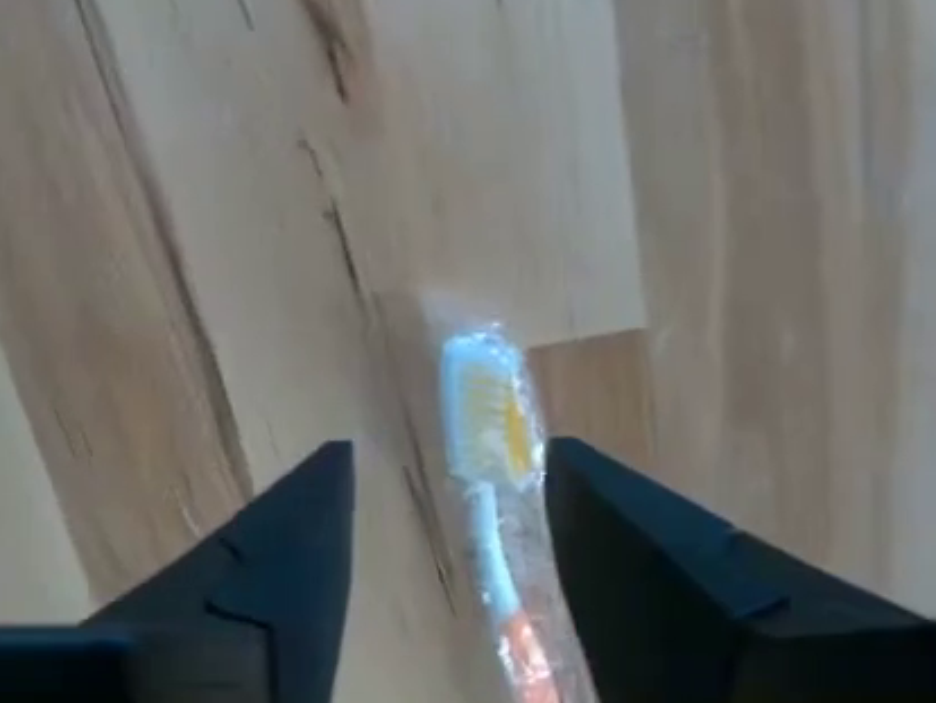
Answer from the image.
### Horizontally speaking, is the orange handle at (534, 686) right of the tool tip? (yes/no)
yes

### What is the up/down distance the TCP must travel in the tool frame to align with the orange handle at (534, 686) (centimeters)?
down: 8.0

### Give the along-axis distance from the fingertip plane to the orange handle at (534, 686). Report lengths in centimeters.
3.5

